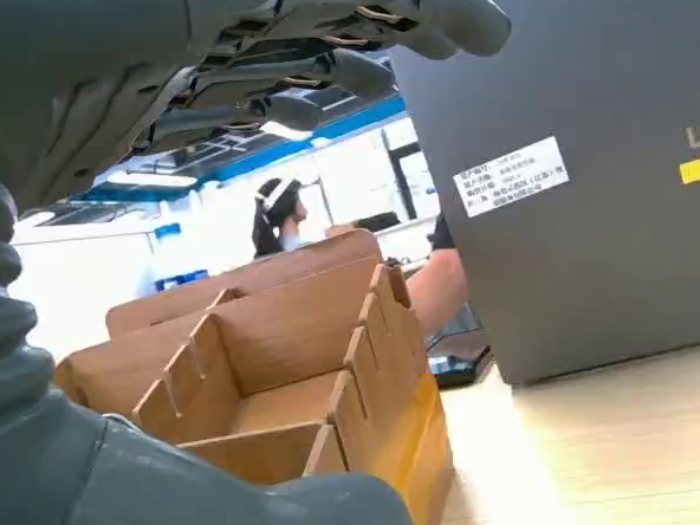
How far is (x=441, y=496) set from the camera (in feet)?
0.82

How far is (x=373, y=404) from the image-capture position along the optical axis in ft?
0.64

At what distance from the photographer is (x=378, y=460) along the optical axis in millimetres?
188

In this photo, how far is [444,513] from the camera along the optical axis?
245 mm

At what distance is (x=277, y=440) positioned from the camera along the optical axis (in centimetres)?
16.9

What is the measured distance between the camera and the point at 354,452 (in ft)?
0.56
